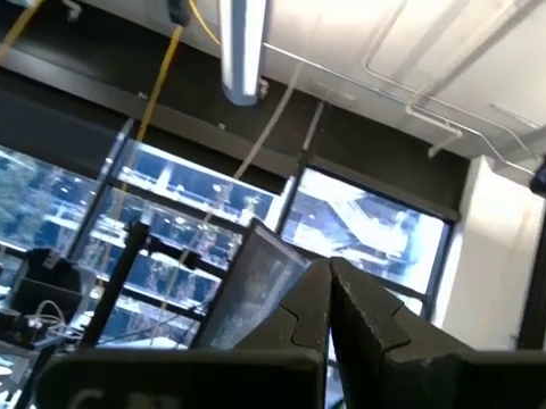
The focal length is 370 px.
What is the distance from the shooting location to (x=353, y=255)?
3552 millimetres

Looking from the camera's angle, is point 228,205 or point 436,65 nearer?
point 436,65

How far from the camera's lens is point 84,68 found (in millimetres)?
3538

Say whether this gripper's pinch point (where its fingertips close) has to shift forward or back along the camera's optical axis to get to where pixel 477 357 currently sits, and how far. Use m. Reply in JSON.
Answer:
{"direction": "back", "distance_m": 0.075}

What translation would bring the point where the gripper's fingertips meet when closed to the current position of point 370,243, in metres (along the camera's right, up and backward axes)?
(0.943, -0.366, -3.468)

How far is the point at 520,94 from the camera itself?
2761mm

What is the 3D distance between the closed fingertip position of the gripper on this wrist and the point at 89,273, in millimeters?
2803

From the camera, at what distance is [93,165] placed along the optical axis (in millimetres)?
3438

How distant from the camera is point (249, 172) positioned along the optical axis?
11.845 feet

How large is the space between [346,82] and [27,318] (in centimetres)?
294.0

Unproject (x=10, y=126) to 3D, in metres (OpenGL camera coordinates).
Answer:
(-2.368, 0.704, -3.429)

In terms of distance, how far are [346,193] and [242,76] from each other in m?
1.792

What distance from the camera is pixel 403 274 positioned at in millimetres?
3551

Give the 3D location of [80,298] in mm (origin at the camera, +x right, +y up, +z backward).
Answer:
(-1106, -541, -2157)

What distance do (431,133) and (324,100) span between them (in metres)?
1.110

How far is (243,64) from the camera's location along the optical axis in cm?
211.9

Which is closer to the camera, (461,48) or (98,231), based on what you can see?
(461,48)

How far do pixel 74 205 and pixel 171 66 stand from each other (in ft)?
5.195

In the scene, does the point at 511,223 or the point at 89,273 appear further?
the point at 511,223

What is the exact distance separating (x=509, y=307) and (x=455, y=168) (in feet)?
4.643

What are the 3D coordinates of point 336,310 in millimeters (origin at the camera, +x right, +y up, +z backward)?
(15, -25, -86)

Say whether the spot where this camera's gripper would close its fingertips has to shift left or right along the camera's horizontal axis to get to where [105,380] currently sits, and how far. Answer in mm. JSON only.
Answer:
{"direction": "left", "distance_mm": 32}

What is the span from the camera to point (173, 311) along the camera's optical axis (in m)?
3.327

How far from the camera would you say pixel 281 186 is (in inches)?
141.70

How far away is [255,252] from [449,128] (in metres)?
3.043
